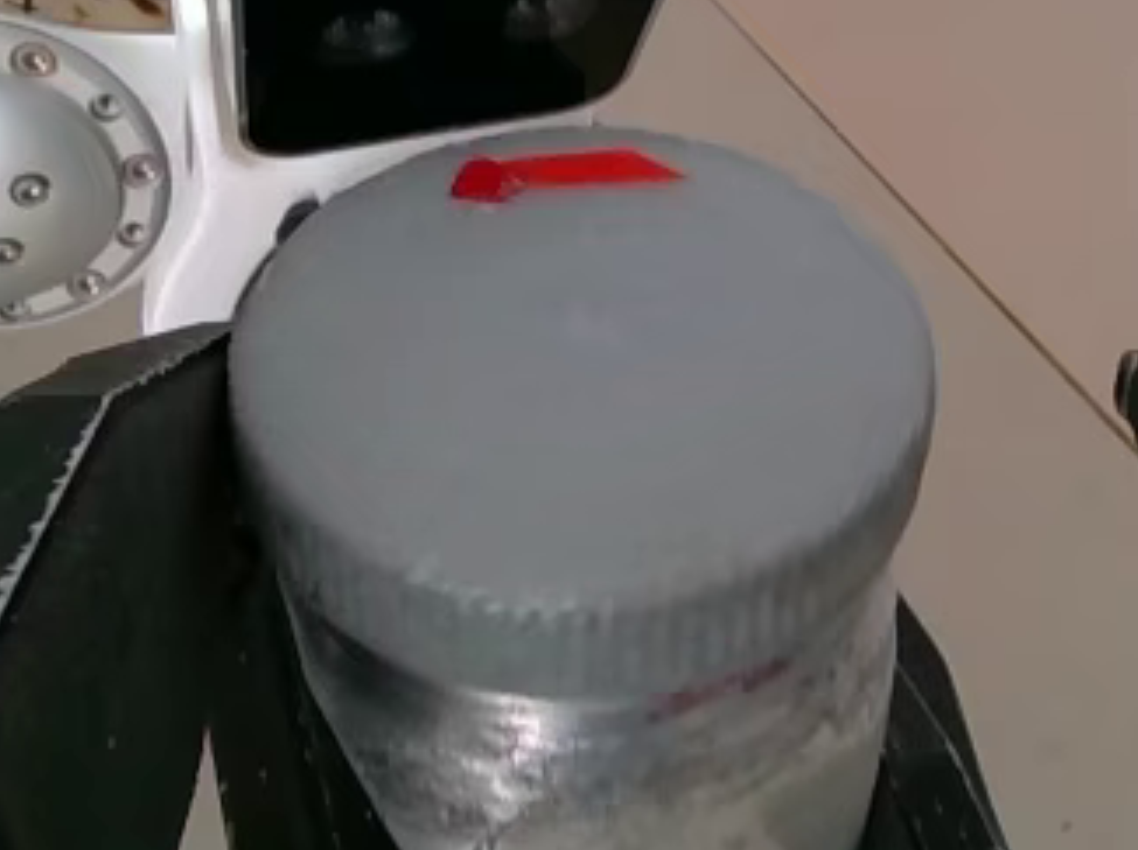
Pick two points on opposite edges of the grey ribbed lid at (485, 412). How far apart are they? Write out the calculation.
True size ~ 4.1 cm
Endpoints: (236, 412), (929, 412)
Apparent size = 929 - 236 = 693 px
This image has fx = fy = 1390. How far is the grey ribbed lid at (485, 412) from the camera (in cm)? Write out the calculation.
Depth = focal length * true size / apparent size = 1390 * 4.1 / 693 = 8.2 cm
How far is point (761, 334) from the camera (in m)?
0.09
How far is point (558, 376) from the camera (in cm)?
8.4
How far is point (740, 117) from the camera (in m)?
0.53
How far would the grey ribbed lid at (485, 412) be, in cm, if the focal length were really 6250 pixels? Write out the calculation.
Depth = focal length * true size / apparent size = 6250 * 4.1 / 693 = 37.0 cm
